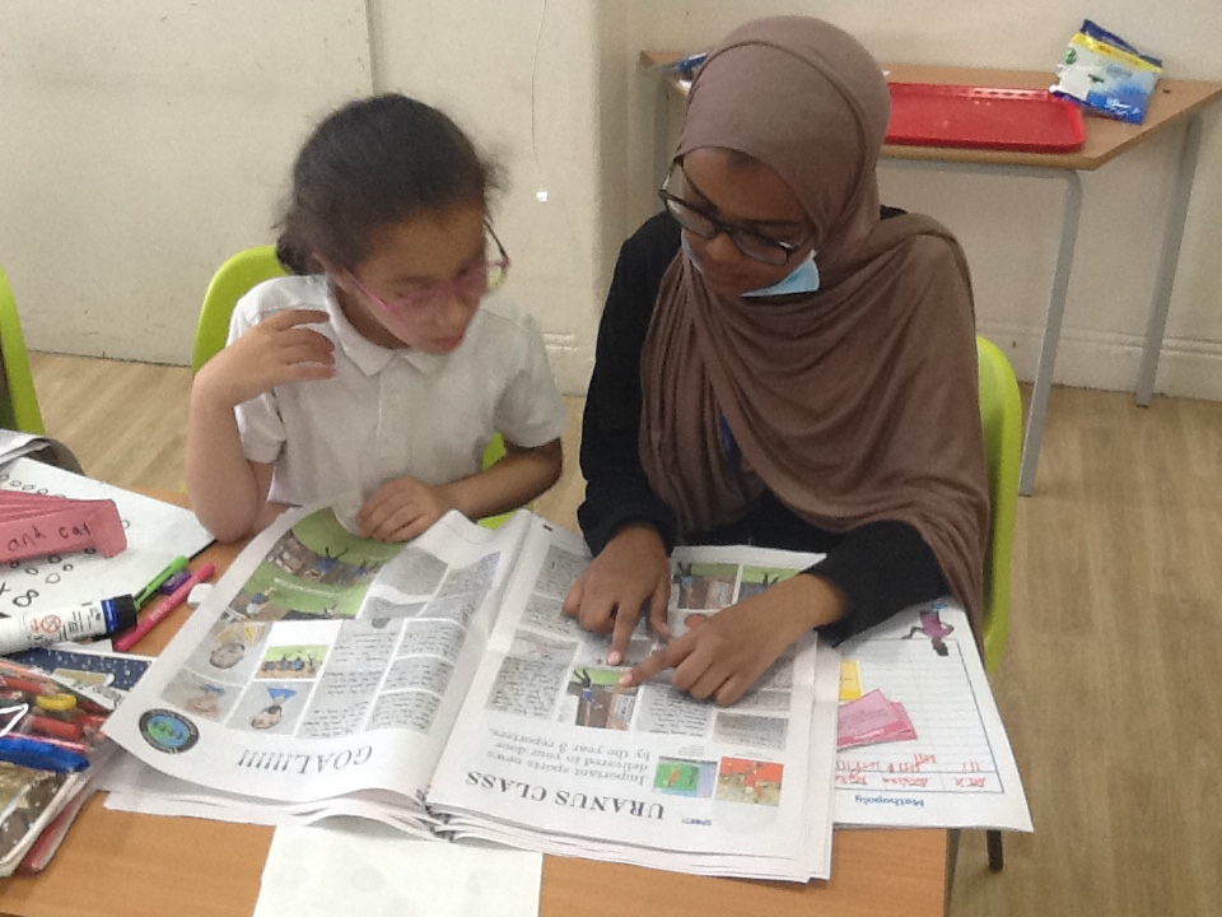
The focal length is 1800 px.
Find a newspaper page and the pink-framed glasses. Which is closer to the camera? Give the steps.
Newspaper page: at (325, 661), depth ~ 141.5 cm
Pink-framed glasses: at (447, 288), depth ~ 158.0 cm
Comparison: 141.5 < 158.0
Closer to the camera: newspaper page
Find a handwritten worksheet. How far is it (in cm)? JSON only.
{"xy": [942, 725], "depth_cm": 135.5}
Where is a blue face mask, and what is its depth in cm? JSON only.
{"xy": [782, 287], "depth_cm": 160.6}
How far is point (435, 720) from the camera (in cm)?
134.1
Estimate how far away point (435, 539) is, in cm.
156.9
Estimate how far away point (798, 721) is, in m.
1.36
